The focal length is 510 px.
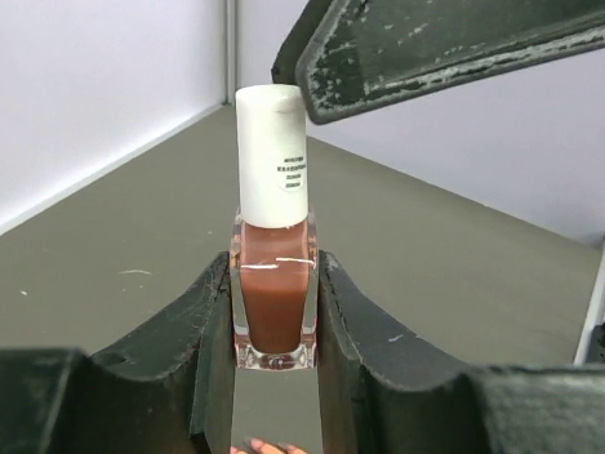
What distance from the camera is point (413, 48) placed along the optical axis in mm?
93

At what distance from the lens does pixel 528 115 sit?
753 mm

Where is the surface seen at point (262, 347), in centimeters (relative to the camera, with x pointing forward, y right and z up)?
(12.2, -1.0, -2.9)

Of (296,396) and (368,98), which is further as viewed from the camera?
(296,396)

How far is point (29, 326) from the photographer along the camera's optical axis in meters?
0.577

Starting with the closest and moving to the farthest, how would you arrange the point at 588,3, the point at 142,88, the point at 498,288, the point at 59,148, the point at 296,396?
the point at 588,3 < the point at 296,396 < the point at 498,288 < the point at 59,148 < the point at 142,88

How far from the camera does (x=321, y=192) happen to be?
32.12 inches

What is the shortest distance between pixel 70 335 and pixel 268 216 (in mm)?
544

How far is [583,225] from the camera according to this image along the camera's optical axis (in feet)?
2.638

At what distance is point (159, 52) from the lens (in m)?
0.841

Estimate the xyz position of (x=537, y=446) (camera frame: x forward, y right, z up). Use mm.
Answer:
(32, 14, -13)

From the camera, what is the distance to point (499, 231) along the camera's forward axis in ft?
2.548

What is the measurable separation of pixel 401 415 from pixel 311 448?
1.632 feet

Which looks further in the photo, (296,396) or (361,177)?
(361,177)

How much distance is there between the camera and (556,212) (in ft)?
2.666

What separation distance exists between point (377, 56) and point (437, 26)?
0.012m

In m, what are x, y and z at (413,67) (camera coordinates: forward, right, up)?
(0.094, 0.021, 0.030)

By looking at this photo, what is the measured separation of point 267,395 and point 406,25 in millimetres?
502

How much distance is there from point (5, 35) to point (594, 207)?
0.864m

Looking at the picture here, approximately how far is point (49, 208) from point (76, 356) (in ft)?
2.581

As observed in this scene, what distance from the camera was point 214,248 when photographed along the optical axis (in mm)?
699

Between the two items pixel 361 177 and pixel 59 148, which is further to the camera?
pixel 361 177

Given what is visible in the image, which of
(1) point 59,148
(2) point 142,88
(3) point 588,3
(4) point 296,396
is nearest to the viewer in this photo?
(3) point 588,3
